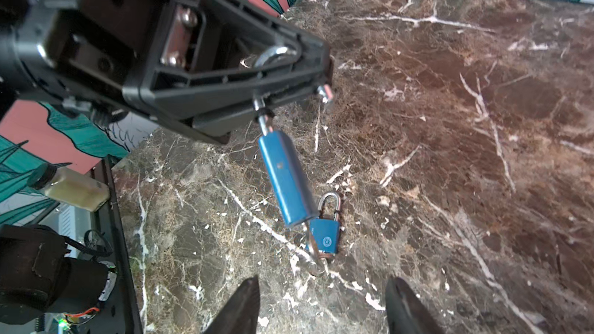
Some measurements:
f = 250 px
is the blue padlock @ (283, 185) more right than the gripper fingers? no
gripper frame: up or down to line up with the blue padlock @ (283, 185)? up
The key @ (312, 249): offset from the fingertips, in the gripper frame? 0.6 centimetres left, then 13.3 centimetres down, then 14.1 centimetres forward
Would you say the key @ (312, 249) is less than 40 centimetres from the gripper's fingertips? yes
